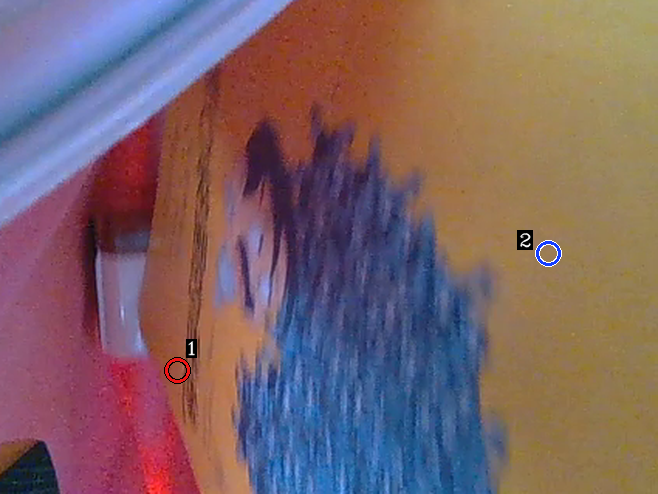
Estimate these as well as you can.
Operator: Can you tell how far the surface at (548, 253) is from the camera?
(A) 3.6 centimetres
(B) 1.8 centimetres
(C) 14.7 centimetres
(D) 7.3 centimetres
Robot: D
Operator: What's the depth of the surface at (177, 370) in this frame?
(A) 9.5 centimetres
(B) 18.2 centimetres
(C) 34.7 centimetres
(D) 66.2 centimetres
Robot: B
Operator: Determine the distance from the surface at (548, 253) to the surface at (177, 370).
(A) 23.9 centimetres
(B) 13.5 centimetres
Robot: B
